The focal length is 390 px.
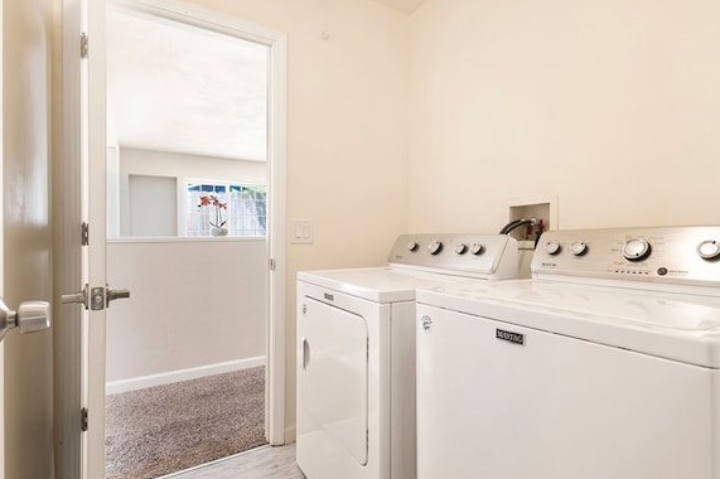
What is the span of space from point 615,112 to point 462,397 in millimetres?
1144

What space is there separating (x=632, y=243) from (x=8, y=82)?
162 centimetres

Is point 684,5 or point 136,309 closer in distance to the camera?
point 684,5

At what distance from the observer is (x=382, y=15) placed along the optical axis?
230cm

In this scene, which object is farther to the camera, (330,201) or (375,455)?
(330,201)

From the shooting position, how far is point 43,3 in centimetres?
139

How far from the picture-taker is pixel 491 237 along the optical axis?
1524 millimetres

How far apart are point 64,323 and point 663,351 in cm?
187

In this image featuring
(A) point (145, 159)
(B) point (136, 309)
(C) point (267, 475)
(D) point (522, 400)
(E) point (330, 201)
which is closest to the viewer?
(D) point (522, 400)

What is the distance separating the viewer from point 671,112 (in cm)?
123

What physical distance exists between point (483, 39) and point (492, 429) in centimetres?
176

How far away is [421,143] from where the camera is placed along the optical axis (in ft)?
7.54

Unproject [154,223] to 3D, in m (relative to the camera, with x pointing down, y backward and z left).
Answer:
(-0.24, -6.07, 3.14)

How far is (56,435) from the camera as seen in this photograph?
5.11ft

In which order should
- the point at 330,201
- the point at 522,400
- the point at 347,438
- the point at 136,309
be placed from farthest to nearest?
the point at 136,309, the point at 330,201, the point at 347,438, the point at 522,400

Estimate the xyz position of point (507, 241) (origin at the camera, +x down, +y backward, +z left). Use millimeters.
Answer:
(7, -1477, -563)

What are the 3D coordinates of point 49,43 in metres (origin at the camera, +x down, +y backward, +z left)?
(-0.73, -1.50, 1.16)

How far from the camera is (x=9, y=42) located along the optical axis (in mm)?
915

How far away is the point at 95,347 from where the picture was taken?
1090 millimetres

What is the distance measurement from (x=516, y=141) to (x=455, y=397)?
1.23 meters

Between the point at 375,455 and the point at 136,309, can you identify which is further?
the point at 136,309

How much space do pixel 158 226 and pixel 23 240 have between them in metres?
5.50

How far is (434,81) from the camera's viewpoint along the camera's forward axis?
7.21 feet
